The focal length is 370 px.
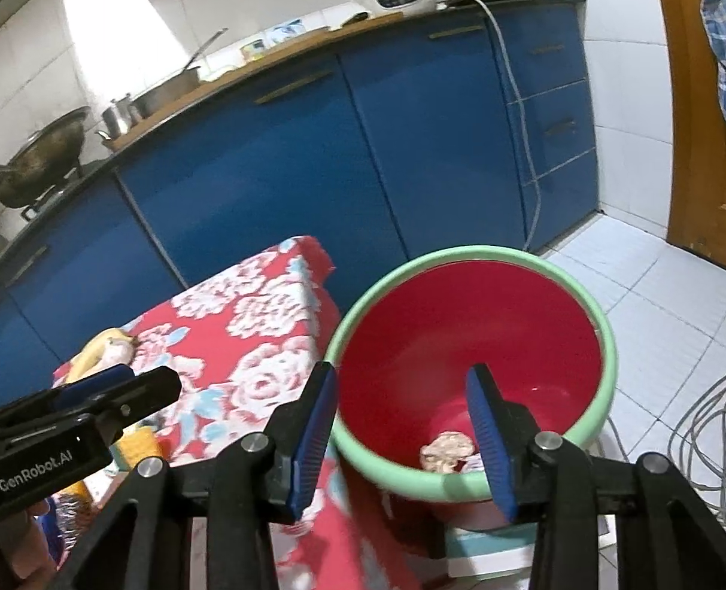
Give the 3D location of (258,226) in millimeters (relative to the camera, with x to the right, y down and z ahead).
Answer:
(-207, -132, 698)

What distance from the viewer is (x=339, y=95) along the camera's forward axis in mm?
631

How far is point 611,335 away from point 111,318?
32.79 inches

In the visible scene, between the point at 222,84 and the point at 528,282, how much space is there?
572mm

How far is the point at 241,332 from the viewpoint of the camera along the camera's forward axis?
1.264ft

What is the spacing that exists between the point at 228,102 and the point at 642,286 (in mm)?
1117

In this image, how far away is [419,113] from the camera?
0.710m

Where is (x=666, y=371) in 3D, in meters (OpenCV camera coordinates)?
(0.694, 0.190, 0.626)

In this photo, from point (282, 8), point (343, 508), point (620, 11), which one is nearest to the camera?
point (343, 508)

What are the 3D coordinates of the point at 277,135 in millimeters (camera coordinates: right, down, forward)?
(-165, -293, 628)

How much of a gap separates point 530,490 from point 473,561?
1.324ft

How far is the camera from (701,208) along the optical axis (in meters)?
0.686

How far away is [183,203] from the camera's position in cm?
61.7

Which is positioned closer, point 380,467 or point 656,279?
point 380,467

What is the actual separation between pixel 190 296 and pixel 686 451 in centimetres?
95.6

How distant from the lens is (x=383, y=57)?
0.621 metres

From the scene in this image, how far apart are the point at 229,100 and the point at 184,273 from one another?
341 mm

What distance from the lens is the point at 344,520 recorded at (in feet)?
0.636

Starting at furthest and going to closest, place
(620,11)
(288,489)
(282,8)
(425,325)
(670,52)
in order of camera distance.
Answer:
(282,8)
(620,11)
(670,52)
(425,325)
(288,489)

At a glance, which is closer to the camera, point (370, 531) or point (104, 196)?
point (370, 531)

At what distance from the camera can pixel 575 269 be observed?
0.980 meters

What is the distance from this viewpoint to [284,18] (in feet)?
2.939

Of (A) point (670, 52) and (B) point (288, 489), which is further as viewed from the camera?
(A) point (670, 52)
